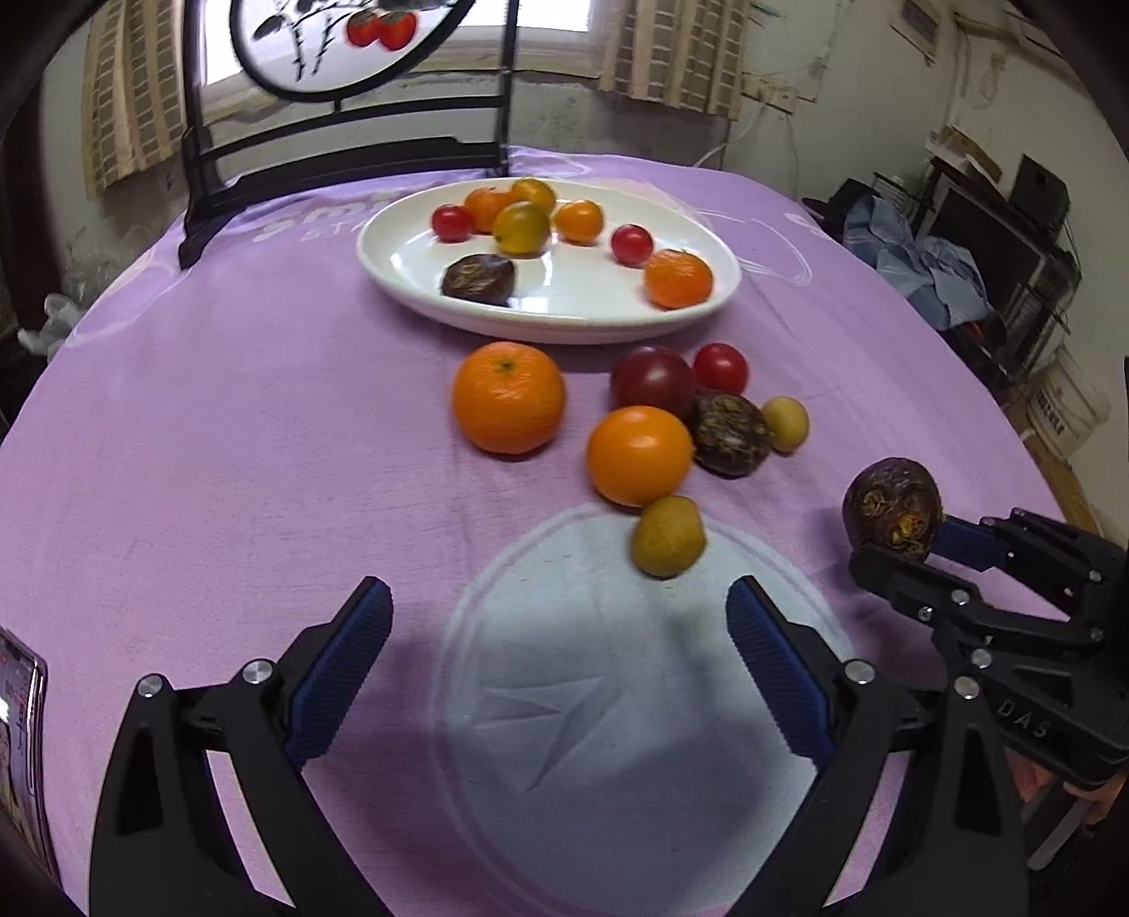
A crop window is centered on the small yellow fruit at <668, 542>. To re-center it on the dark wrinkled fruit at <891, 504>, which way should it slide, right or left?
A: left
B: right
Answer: B
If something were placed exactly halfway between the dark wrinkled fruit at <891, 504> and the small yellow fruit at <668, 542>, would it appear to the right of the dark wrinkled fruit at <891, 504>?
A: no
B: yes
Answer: A
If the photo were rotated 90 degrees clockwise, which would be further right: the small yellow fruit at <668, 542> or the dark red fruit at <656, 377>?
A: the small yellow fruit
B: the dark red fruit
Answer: B
